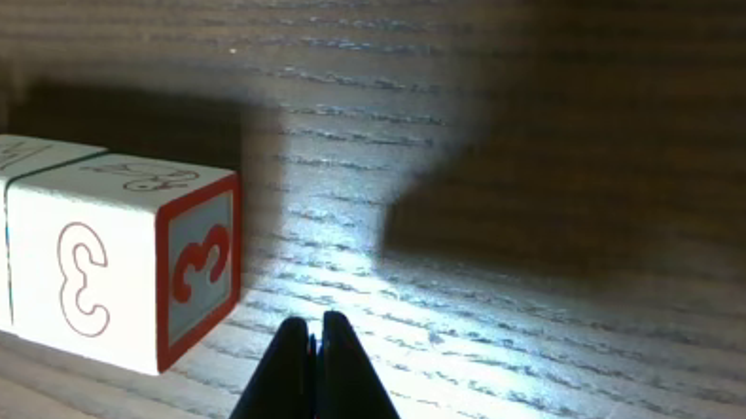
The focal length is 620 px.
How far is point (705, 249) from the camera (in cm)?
9.3
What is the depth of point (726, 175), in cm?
9.1
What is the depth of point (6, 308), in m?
0.10
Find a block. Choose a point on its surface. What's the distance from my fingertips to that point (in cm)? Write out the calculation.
Where the fingertips would meet: pixel (301, 367), depth ≈ 9.5 cm
Block: pixel (125, 230), depth ≈ 9.3 cm
Forward = object depth - fingertip depth = 9.3 - 9.5 = -0.2 cm
Right of the fingertips ≈ -2.7 cm
Down from the fingertips ≈ -2.1 cm
Total distance = sqrt(forward^2 + right^2 + down^2) = sqrt((-0.2)^2 + (-2.7)^2 + (-2.1)^2) = 3.4 cm
